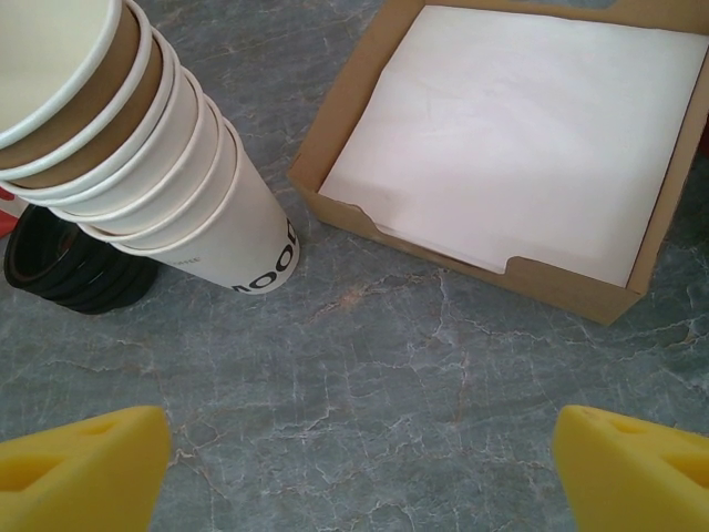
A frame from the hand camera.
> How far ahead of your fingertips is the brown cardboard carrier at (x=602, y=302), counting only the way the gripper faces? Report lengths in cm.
12 centimetres
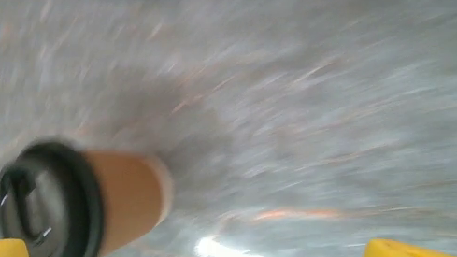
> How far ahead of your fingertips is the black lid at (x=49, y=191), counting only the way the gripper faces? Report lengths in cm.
10 centimetres
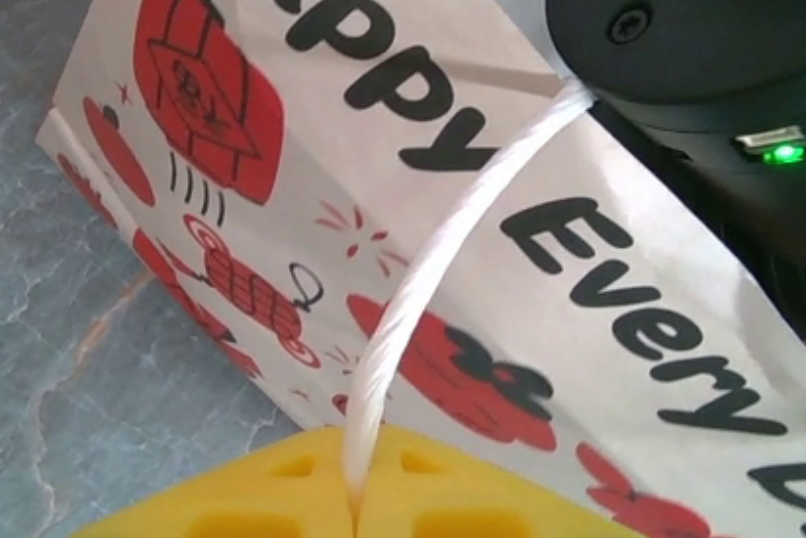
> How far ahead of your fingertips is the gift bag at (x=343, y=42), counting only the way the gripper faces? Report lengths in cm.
6 centimetres
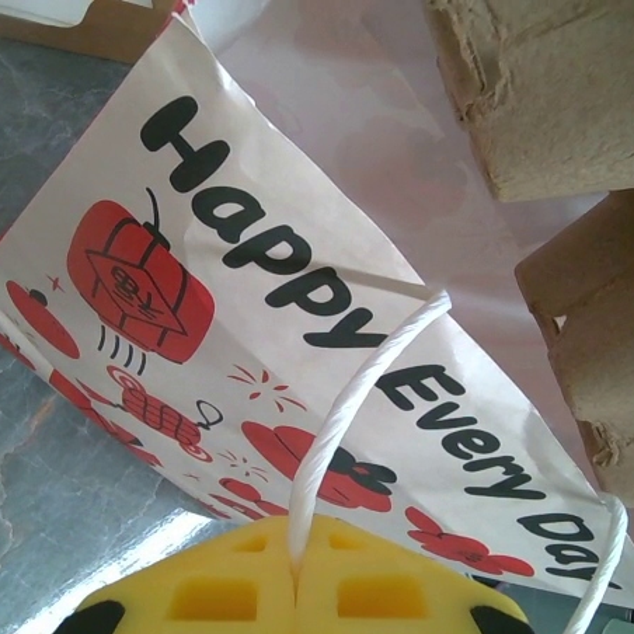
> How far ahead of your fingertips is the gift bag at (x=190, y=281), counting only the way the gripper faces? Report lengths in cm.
5 centimetres
